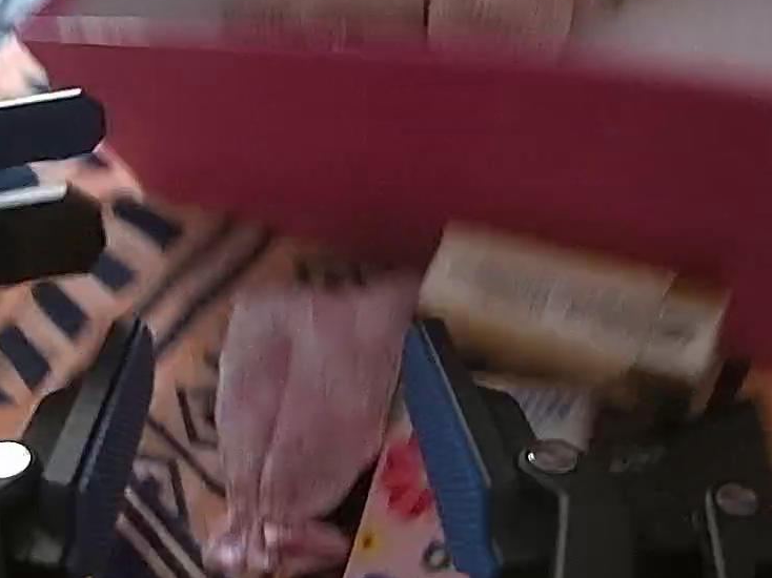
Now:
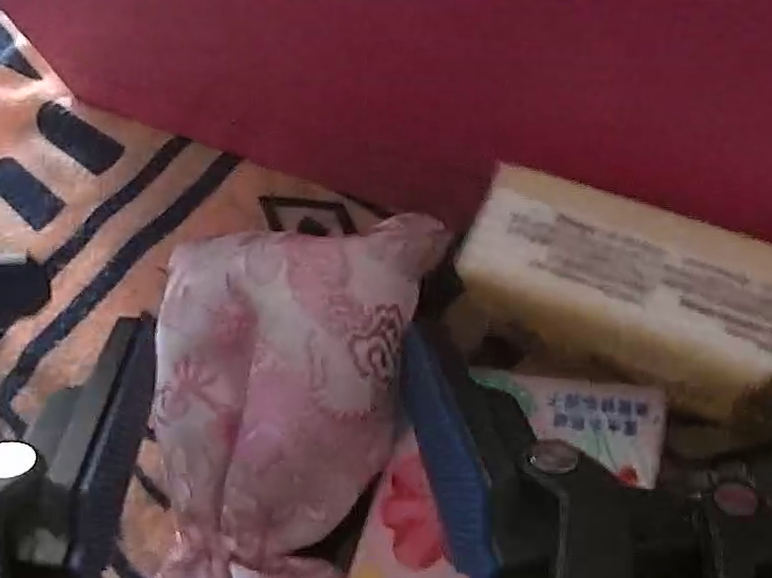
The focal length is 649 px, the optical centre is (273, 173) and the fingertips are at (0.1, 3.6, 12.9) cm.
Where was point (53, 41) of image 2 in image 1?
[127, 147]
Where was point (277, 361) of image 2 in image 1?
[303, 380]
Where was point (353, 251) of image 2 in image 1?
[360, 299]
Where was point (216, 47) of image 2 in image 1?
[254, 153]
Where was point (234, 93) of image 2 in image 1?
[270, 184]
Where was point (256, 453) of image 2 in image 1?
[286, 446]
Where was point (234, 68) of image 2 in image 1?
[268, 167]
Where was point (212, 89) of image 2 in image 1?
[253, 183]
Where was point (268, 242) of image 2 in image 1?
[299, 296]
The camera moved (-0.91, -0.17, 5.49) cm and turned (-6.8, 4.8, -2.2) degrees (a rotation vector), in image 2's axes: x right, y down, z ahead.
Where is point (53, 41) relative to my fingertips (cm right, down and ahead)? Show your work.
Match in image 1: (127, 147)
Lens distortion: too large to triangulate
Depth: about 21.2 cm
Right of the camera: about -7.6 cm
Down from the camera: about -4.6 cm
From the fingertips = (right, down, depth) - fingertips = (-7.6, -4.6, 21.2) - (0.1, 3.6, 12.9) = (-7.7, -8.2, 8.3) cm
Would closing now pinch that exact spot? no
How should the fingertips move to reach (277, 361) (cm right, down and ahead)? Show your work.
Match in image 1: (303, 380)
Lens distortion: small
Corrected for the turn = (303, 380) rotated by (6.8, -4.8, 2.2) degrees = (242, 298)
Disparity in y = 298 - 361 = -63 px
Pixels from centre = 298 - 173 = 125 px
Depth = (focal length * move down - pixels from centre * move ahead) / disparity = (649 * (-0.17) - 125 * 5.49) / (-63) = (-110.33 - 686.25) / (-63) = -796.58 / (-63) = 12.6 cm
Right of the camera: about 0.1 cm
Down from the camera: about 3.8 cm
From the fingertips = (right, down, depth) - fingertips = (0.1, 3.8, 12.6) - (0.1, 3.6, 12.9) = (0.0, 0.2, -0.3) cm
Would closing now pinch that exact spot? yes
